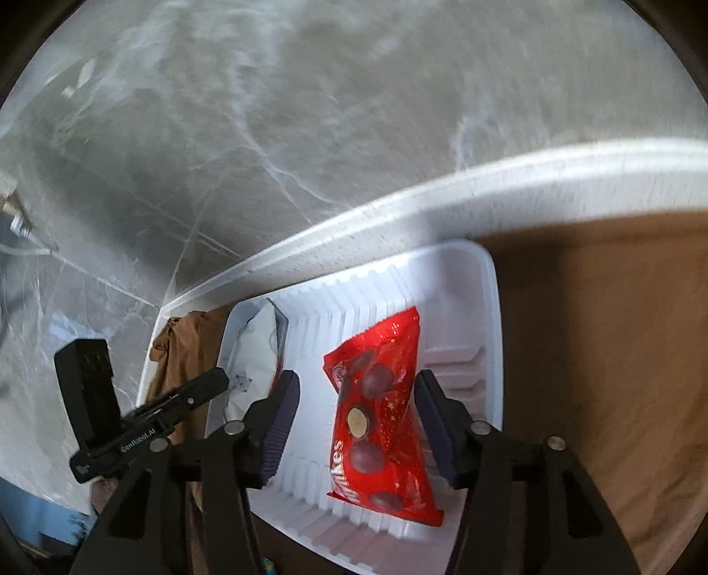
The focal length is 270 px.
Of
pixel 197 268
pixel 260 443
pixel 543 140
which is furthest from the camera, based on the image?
pixel 197 268

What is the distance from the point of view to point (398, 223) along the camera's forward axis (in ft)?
0.637

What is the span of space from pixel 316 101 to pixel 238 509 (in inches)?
7.15

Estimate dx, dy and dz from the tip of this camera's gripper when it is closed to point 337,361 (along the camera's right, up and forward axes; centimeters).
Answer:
(-0.9, 0.9, -1.2)

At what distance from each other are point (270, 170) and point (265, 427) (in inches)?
7.01

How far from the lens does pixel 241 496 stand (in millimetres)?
46

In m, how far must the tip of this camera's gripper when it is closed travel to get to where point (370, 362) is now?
0.034

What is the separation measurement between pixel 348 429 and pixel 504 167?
0.543 ft

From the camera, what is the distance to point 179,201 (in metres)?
0.218

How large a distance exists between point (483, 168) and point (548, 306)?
0.095 meters

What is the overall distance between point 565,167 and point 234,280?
37.3 centimetres

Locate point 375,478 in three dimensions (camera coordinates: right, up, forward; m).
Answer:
(0.007, -0.064, 0.081)

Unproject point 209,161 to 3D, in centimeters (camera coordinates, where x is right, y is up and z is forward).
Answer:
(-11.7, 11.0, 17.1)

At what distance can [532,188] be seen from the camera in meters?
0.132

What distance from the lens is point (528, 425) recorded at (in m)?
0.116

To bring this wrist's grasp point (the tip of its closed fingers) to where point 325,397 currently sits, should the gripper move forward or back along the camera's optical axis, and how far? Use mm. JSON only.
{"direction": "forward", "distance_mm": 88}

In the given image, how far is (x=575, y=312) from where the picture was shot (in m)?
0.120

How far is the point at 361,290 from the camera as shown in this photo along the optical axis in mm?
215

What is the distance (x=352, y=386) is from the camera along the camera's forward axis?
0.094 meters

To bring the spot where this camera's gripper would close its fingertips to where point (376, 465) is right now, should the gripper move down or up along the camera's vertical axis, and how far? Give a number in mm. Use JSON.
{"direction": "down", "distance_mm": 22}

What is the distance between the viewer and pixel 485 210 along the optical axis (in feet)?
0.521

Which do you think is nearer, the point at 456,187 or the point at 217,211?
the point at 456,187

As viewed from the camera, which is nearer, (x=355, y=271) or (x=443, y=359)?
(x=443, y=359)

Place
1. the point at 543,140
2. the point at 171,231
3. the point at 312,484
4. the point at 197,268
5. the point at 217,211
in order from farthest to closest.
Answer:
1. the point at 197,268
2. the point at 171,231
3. the point at 217,211
4. the point at 312,484
5. the point at 543,140

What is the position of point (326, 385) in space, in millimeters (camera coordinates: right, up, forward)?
(-25, -74, 221)

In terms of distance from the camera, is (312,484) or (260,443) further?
(312,484)

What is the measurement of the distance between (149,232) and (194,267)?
0.096 metres
